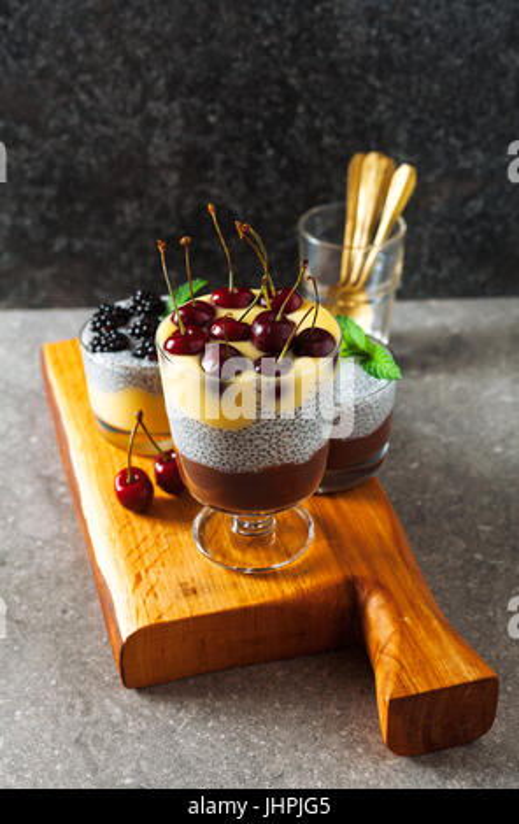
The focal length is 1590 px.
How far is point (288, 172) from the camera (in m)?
1.050
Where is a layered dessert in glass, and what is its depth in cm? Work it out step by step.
Pixel: (251, 419)
Edges: (251, 290), (251, 570)
Apparent size = 570 − 290 = 280 px
Real size ≈ 13.3 cm
Depth = focal length × real size ÷ apparent size = 1590 × 13.3 ÷ 280 = 75.5 cm
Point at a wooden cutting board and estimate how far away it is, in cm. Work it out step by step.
Pixel: (267, 607)
Edges: (71, 488), (495, 705)
Apparent size = √((495 − 71)² + (705 − 488)²) = 476 px
Real size ≈ 23.7 cm
Depth = focal length × real size ÷ apparent size = 1590 × 23.7 ÷ 476 = 79.2 cm
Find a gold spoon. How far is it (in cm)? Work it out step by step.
Pixel: (369, 207)
Edges: (353, 286), (379, 153)
Apparent size = √((379 − 353)² + (286 − 153)²) = 136 px
Real size ≈ 8.3 cm
Depth = focal length × real size ÷ apparent size = 1590 × 8.3 ÷ 136 = 97.0 cm
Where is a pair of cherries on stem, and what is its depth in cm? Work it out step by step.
Pixel: (141, 481)
Edges: (135, 511), (141, 412)
Apparent size = √((141 − 135)² + (511 − 412)²) = 99 px
Real size ≈ 5.2 cm
Depth = focal length × real size ÷ apparent size = 1590 × 5.2 ÷ 99 = 83.5 cm
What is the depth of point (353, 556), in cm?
80.9
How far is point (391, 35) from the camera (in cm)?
99.5
